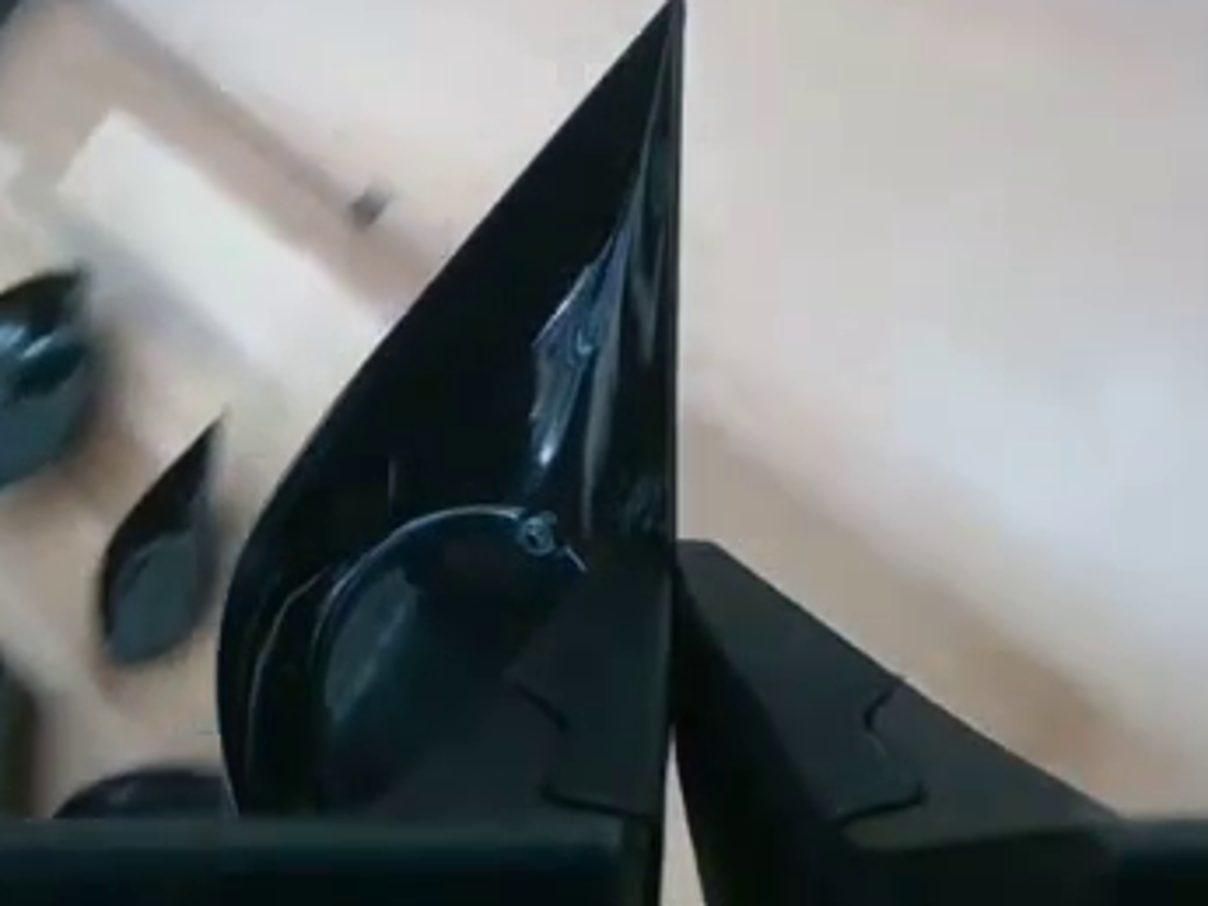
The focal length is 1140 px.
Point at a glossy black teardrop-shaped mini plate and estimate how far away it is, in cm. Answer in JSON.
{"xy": [15, 365], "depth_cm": 43.6}
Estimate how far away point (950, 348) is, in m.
0.326
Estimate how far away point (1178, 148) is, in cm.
31.4
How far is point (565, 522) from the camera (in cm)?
11.2
